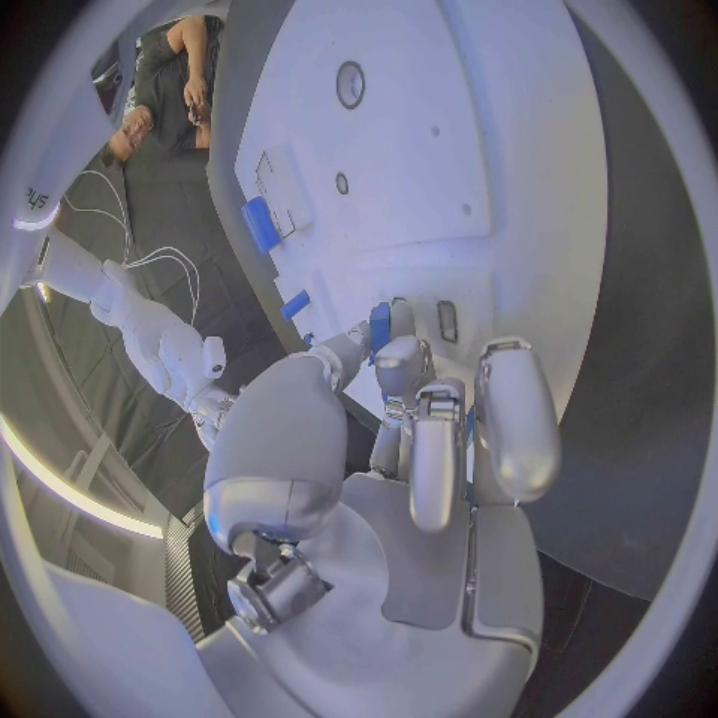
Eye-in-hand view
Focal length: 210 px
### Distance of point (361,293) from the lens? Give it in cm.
17.3

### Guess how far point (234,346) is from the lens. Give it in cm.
103.6

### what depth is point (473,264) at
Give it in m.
0.090

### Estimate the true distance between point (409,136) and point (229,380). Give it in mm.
1264

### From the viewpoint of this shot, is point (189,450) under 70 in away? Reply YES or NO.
YES

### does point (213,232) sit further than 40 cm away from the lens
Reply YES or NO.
YES

